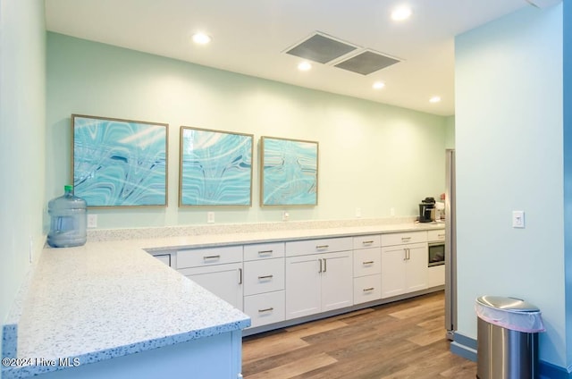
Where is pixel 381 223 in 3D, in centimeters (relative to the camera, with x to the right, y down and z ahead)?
(130, 47, 472)

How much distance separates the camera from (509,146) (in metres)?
2.45

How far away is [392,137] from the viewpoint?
4934 millimetres

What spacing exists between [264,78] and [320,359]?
9.23 feet

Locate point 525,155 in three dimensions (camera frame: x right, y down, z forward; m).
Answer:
(1.64, -0.23, 2.37)

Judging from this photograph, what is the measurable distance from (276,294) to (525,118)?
2407mm

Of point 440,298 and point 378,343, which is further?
point 440,298

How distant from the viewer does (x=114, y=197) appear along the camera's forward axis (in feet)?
9.63

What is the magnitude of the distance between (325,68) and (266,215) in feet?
5.41

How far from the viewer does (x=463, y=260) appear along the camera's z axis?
2.74 m

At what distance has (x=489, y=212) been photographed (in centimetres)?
257

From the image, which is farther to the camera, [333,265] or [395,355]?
[333,265]

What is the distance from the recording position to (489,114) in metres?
2.58

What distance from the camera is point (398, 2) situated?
7.50 feet

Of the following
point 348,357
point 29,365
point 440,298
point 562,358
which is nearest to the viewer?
point 29,365

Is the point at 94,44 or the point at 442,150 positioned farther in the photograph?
the point at 442,150

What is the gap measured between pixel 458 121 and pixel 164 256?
256 centimetres

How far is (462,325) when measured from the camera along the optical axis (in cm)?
276

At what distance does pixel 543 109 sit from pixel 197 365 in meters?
2.55

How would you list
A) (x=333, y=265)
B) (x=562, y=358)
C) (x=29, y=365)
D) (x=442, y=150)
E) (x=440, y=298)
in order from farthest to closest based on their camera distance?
(x=442, y=150)
(x=440, y=298)
(x=333, y=265)
(x=562, y=358)
(x=29, y=365)

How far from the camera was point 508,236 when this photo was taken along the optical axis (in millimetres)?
2455

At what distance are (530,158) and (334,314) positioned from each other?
233 centimetres

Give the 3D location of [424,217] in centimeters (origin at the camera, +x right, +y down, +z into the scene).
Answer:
(200, 40, 497)
